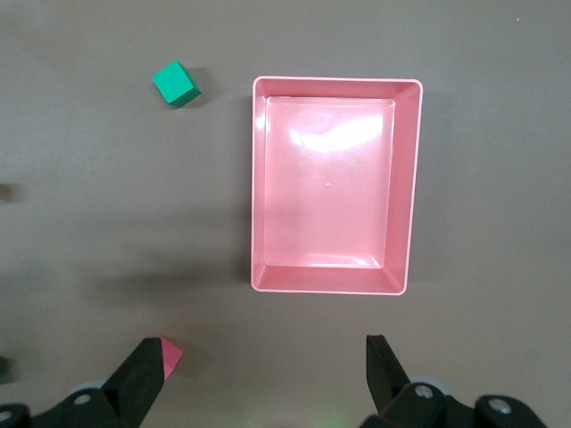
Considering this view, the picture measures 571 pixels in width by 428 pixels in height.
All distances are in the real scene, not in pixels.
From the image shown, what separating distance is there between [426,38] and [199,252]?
535mm

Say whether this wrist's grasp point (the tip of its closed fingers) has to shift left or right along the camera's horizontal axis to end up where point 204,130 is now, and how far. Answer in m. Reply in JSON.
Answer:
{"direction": "left", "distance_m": 0.133}

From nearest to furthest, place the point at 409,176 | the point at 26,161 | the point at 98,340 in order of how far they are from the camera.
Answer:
1. the point at 409,176
2. the point at 26,161
3. the point at 98,340

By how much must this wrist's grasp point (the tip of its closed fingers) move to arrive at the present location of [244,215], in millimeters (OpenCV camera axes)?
(-68, -60, 459)

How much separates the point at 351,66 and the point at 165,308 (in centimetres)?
55.4

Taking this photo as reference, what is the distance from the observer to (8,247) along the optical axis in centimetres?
64.8

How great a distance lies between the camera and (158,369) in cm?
14.6

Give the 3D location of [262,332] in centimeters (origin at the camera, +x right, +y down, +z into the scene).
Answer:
(-4.8, 22.4, 66.2)

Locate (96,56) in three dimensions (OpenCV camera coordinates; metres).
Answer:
(-0.325, -0.271, 0.582)

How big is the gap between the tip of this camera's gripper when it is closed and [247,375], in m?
0.58

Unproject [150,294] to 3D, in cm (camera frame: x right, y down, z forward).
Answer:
(-26.2, 15.1, 65.6)

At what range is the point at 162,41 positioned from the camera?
57.4 centimetres

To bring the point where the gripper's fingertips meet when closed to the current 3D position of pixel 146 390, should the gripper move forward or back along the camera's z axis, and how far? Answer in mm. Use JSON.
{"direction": "back", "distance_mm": 32}

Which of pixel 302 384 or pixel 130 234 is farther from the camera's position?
pixel 302 384

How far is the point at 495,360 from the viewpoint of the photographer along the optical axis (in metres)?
0.66

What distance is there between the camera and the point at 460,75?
56.8cm

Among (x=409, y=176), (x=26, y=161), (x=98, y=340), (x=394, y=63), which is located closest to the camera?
(x=409, y=176)

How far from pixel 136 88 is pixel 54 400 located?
25.57 inches

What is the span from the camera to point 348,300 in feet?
2.11

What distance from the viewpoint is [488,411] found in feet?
0.31

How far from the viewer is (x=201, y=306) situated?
0.66 m

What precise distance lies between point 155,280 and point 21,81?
0.42 meters

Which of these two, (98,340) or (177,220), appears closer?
(177,220)

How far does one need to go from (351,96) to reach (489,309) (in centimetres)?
46.6

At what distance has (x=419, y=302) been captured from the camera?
2.101 feet

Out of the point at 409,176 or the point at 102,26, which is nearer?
the point at 409,176

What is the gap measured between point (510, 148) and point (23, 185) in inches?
34.18
